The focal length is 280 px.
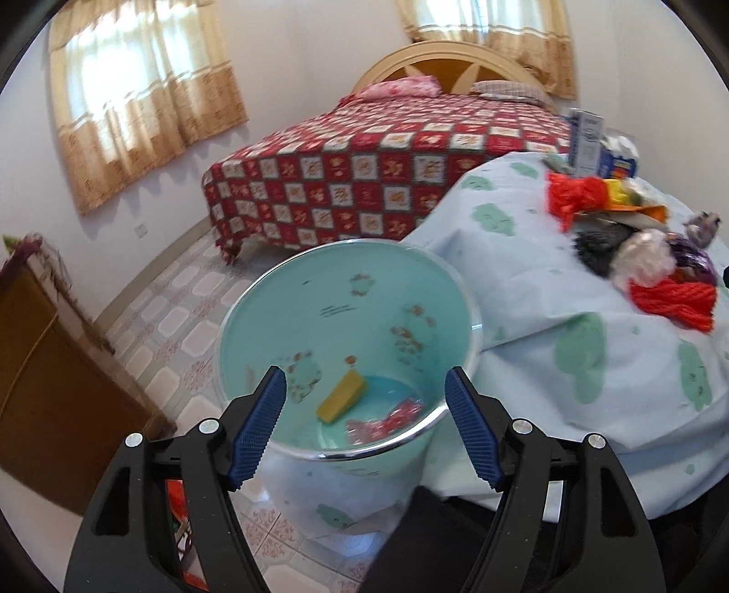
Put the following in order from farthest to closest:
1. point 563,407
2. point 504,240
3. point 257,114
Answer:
point 257,114 > point 504,240 > point 563,407

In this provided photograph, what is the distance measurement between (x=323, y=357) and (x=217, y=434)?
0.32m

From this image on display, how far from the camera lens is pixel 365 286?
0.33 metres

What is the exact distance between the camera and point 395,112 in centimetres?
117.8

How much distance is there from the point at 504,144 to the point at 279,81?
8.686 ft

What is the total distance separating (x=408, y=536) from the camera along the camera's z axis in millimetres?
165

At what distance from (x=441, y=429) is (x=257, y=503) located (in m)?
0.70

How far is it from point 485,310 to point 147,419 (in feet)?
3.39

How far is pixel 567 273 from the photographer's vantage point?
195mm

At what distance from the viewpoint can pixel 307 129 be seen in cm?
114.5

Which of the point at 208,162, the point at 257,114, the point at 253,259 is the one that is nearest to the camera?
the point at 253,259

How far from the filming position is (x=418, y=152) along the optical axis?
2.172 feet

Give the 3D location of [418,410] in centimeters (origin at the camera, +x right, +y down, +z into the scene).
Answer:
(7.0, 14.3, 34.2)

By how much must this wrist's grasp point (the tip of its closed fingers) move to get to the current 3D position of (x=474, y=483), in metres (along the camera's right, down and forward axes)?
(0.074, 0.088, 0.019)

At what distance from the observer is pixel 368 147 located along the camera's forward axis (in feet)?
2.34

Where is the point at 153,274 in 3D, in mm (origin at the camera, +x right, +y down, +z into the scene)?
(-1540, -186, 1618)

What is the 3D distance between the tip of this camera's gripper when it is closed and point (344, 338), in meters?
0.25

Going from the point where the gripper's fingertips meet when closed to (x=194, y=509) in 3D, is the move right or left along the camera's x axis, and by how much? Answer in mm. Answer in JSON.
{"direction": "left", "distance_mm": 36}

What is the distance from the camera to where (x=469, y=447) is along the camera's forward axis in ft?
0.26

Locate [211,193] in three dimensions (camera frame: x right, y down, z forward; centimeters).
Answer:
(-74.8, -52.0, 115.6)

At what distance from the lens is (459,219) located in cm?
29.4

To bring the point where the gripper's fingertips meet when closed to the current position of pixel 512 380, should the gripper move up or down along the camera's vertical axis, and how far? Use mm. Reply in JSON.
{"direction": "down", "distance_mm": 27}

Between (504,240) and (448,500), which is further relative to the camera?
(504,240)

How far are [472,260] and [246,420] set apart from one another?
0.782ft

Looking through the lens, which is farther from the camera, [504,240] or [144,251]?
[144,251]

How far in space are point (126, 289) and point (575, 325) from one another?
220.8cm

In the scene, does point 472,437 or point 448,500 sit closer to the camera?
point 472,437
